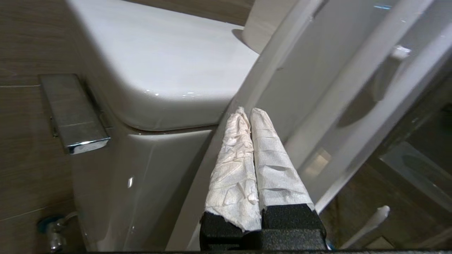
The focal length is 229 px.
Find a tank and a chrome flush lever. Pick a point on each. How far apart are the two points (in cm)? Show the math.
Tank: at (158, 70), depth ≈ 15.3 cm
Chrome flush lever: at (73, 113), depth ≈ 15.3 cm
Offset across the image ≈ 6.5 cm
Depth offset = 15.3 - 15.3 = 0.0 cm
Distance = √(offset across the image² + depth offset²) = √(6.5² + 0.0²) = 6.5 cm
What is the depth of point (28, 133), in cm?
35.6
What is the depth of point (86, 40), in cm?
16.6
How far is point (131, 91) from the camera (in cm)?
13.1
